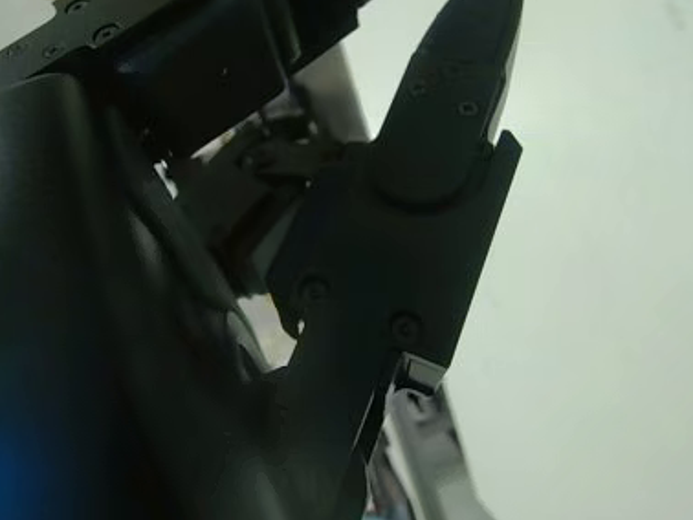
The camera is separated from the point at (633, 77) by 249 mm.
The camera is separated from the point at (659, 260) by 288 mm.
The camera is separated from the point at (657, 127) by 251 mm.
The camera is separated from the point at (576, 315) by 381 mm.
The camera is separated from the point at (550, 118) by 314 mm.
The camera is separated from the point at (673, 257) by 278 mm.
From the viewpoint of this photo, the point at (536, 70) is 308 mm away.
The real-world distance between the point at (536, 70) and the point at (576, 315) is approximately 164 mm.
